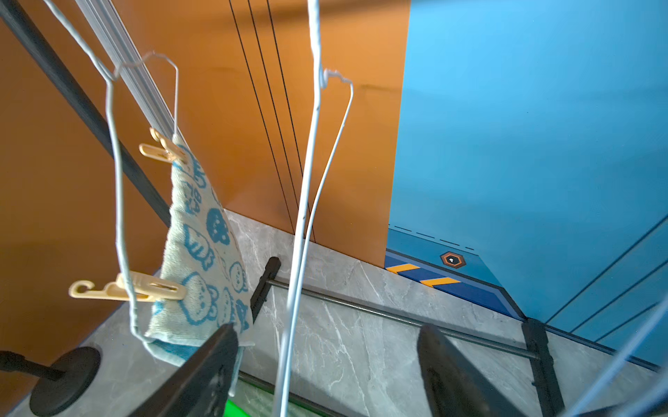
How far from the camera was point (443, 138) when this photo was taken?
342mm

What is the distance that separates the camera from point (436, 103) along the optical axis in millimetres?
317

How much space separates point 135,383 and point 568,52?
832 mm

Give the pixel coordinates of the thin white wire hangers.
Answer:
[308,173]

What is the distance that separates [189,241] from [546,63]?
42.2 cm

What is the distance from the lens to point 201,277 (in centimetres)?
25.5

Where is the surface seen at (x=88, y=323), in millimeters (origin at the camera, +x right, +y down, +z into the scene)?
(-596, 280, 583)

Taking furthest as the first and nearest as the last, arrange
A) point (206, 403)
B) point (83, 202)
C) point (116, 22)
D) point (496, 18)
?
point (83, 202)
point (116, 22)
point (496, 18)
point (206, 403)

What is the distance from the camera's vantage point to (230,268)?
0.351 meters

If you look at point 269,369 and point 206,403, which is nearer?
point 206,403

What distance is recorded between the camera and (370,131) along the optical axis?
386 millimetres

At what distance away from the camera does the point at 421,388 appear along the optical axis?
16.69 inches

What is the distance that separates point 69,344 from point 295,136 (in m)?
0.712

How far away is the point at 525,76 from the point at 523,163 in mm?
107

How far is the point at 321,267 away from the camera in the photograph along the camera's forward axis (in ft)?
2.039

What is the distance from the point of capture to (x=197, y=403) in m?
0.068

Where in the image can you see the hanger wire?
(119, 223)

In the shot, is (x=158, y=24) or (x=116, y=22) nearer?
(x=158, y=24)

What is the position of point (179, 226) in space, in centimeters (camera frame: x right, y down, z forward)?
(-16.0, 2.3, 25.4)
